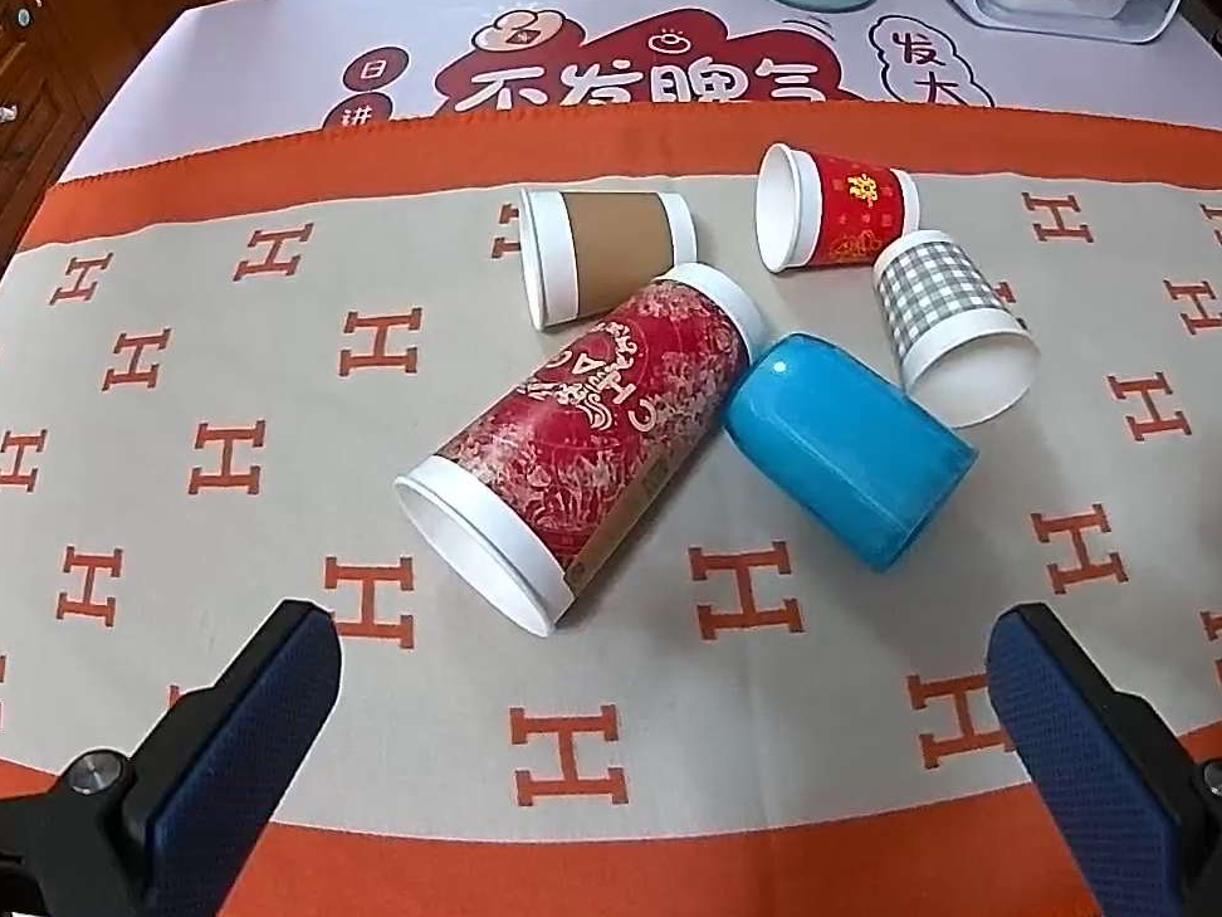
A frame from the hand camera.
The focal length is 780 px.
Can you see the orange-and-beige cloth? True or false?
True
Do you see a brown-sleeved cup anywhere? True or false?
True
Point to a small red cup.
836,213
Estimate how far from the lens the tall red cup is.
31.7 cm
